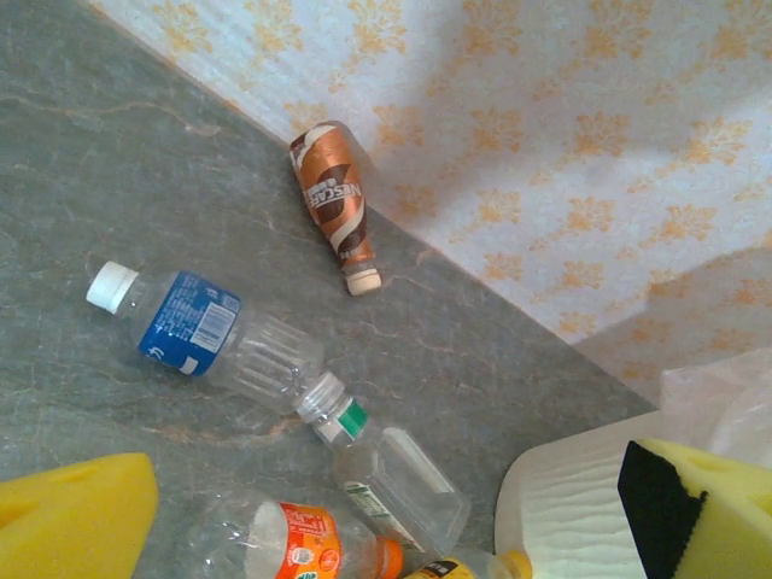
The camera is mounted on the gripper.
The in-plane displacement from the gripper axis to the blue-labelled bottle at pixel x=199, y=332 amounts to 12.2 centimeters to the left and 8.7 centimeters down.
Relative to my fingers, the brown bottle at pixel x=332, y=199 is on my left.
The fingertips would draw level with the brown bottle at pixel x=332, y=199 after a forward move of 37.2 centimeters.
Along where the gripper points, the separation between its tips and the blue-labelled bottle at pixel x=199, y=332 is 19.4 centimeters.
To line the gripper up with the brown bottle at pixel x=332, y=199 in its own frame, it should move 5.2 centimeters to the left and 4.6 centimeters down.
